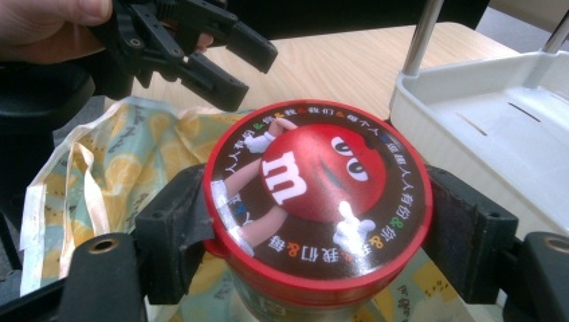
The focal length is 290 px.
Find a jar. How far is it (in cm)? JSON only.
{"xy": [316, 201], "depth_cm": 6.9}
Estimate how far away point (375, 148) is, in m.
0.077
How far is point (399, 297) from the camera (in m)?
0.149
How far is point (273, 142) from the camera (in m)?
0.082
